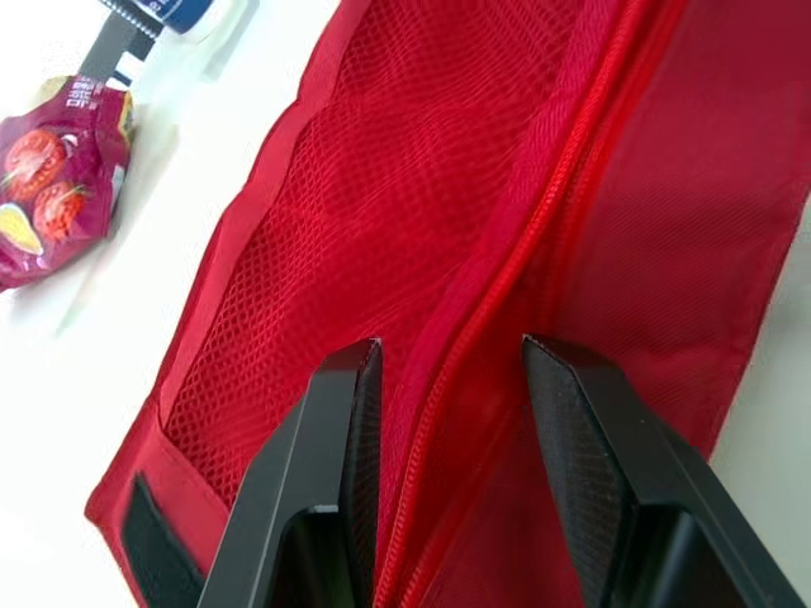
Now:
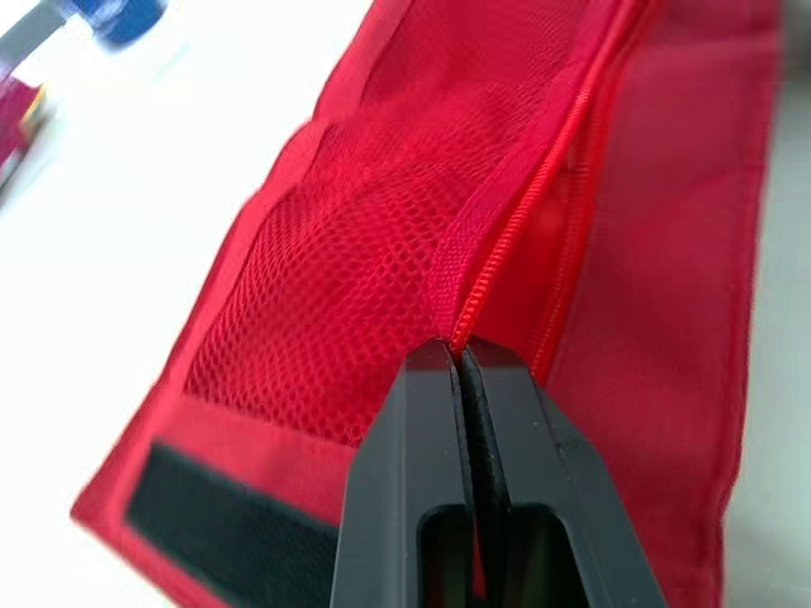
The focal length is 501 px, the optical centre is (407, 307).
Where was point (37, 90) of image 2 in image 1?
[124, 96]
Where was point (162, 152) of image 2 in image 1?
[279, 88]
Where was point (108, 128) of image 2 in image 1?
[202, 102]
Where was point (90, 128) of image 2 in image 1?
[182, 112]
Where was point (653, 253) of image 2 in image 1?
out of view
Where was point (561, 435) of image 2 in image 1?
on the gripper
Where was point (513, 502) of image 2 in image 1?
on the gripper
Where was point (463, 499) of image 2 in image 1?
on the gripper
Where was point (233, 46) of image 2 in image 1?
out of view
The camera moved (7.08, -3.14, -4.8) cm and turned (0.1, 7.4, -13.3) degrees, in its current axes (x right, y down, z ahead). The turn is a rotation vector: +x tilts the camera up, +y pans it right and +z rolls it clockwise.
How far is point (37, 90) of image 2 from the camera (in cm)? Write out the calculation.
In image 1: (124, 96)
Lens distortion: small
Without the rotation = (124, 96) rotated by (-0.1, -7.4, 13.3) degrees = (95, 8)
Shift in y = 8 - 90 = -82 px
Pixels from centre = 8 - 307 = -299 px
Depth = (focal length * move down - pixels from centre * move ahead) / shift = (501 * (-3.14) - (-299) * (-4.8)) / (-82) = (-1573.14 - 1435.2) / (-82) = -3008.34 / (-82) = 36.7 cm
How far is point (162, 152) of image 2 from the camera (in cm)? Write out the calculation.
In image 1: (279, 88)
Lens distortion: small
Without the rotation = (279, 88) rotated by (-0.1, -7.4, 13.3) degrees = (265, 49)
Shift in x = 265 - 162 = 103 px
Pixels from centre = 265 - 407 = -142 px
Depth = (focal length * move right - pixels from centre * move ahead) / shift = (501 * 7.08 - (-142) * (-4.8)) / 103 = (3547.08 - 681.6) / 103 = 2865.48 / 103 = 27.8 cm
